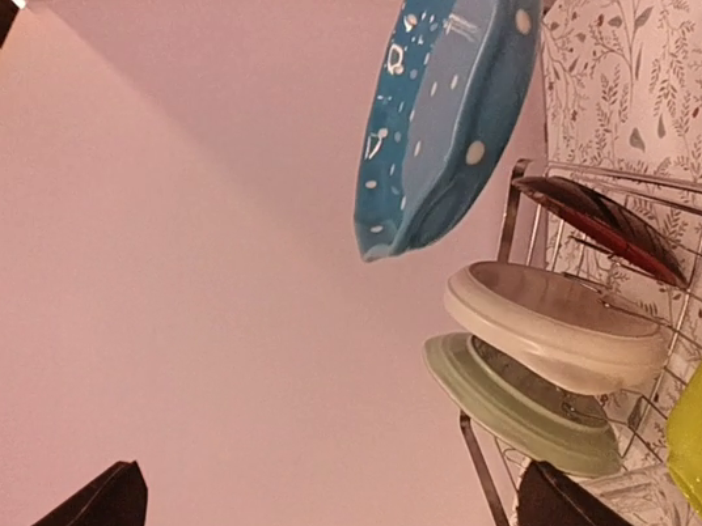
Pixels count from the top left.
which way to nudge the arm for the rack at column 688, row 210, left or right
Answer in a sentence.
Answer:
In the photo, the rack at column 688, row 210 is found to the right of the gripper.
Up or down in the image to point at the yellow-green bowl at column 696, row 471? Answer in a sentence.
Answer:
To be aimed dead at the yellow-green bowl at column 696, row 471, I should move in my camera view down.
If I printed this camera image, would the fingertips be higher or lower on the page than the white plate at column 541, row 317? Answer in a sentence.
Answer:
In the camera image, the fingertips appear lower than the white plate at column 541, row 317.
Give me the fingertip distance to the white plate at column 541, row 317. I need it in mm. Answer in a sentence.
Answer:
The distance separating the white plate at column 541, row 317 from the fingertips is 198 millimeters.
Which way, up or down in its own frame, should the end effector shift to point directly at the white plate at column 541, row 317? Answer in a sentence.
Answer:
To aim directly at the white plate at column 541, row 317, the end effector must shift, in its own frame, down.
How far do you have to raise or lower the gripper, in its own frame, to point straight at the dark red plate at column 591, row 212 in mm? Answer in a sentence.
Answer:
Measured in the wrist cam image, the dark red plate at column 591, row 212's vertical distance from the end effector's aim line is 14 millimeters up.
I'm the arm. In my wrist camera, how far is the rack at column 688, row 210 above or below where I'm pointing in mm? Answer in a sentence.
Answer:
In the wrist view, the vertical jog that puts the tool tip in line with the rack at column 688, row 210 is 8 millimeters up.
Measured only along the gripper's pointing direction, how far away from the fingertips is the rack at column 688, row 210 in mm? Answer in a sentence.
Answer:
Projected onto the approach axis, the distance from the fingertips to the rack at column 688, row 210 comes to 212 millimeters.
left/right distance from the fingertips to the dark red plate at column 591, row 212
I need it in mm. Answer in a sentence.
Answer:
For the fingers to line up with the dark red plate at column 591, row 212, the hand should shift 157 millimeters to the right.
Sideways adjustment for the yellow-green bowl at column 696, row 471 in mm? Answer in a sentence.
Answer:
In the left-right direction, the yellow-green bowl at column 696, row 471 is displaced from the claw by 170 millimeters to the right.
